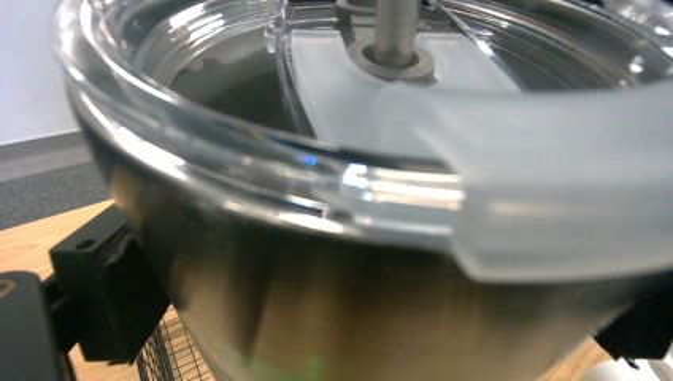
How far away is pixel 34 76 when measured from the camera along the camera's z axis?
135.5 centimetres

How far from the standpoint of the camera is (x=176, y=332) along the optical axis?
286 millimetres

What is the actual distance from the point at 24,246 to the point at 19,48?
4.639ft

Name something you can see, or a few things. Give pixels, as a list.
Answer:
- clear plastic lid (240, 159)

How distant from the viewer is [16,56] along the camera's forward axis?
129.1 centimetres

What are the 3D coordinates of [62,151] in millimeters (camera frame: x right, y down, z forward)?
(-1232, -177, 1536)

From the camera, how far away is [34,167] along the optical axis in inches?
56.38

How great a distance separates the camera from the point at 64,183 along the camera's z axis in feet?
4.518

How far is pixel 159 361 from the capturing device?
26.7 cm

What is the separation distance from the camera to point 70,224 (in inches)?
14.44

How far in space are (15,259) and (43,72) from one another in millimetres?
1453

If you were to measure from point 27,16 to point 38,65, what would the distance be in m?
0.180

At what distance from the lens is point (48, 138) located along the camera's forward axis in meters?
1.504

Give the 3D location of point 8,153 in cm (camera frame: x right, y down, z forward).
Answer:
(-138.1, -15.9, 144.1)
